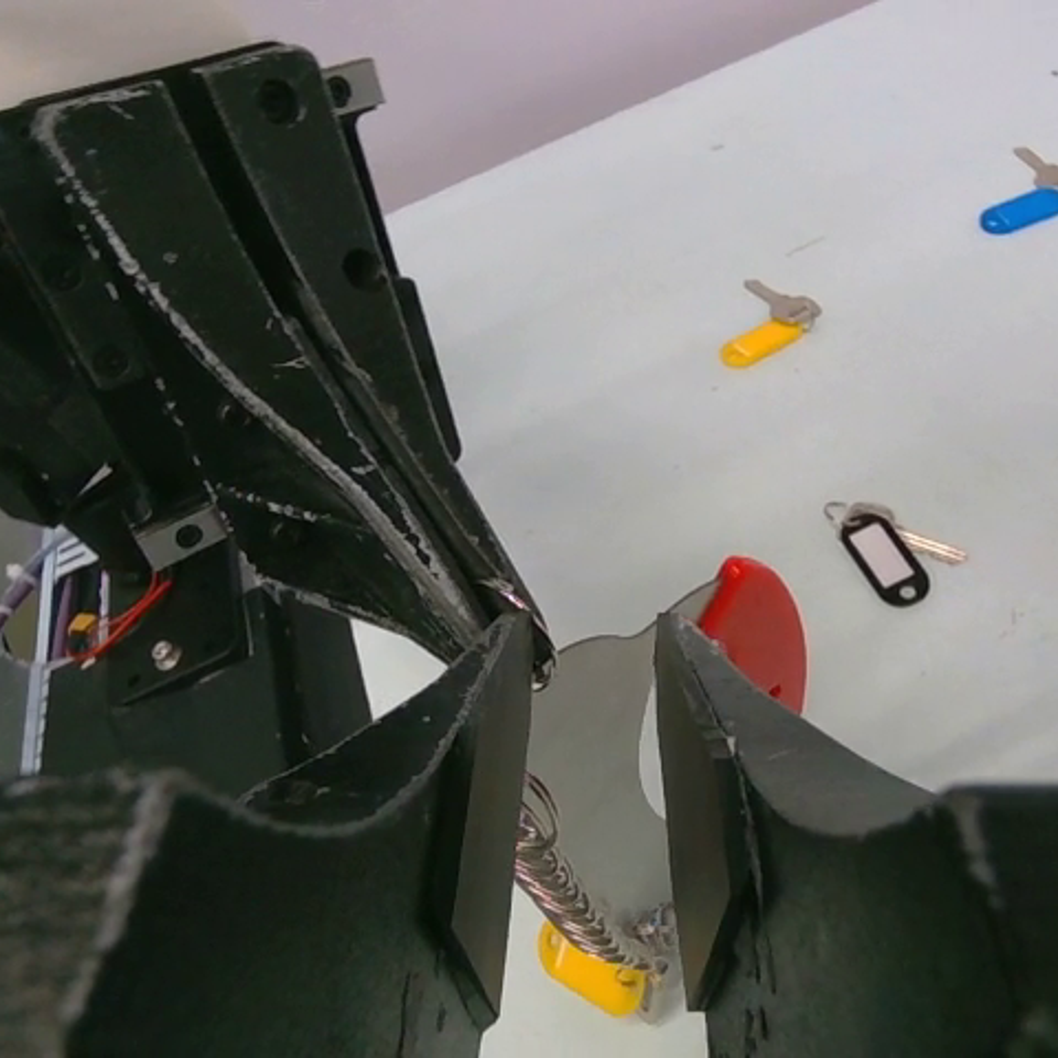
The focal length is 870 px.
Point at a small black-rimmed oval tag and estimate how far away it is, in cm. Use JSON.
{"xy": [873, 541], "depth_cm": 36.5}
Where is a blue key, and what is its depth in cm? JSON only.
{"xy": [1043, 203], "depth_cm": 46.8}
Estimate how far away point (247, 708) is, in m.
0.394
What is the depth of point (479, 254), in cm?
58.3
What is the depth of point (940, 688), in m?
0.321
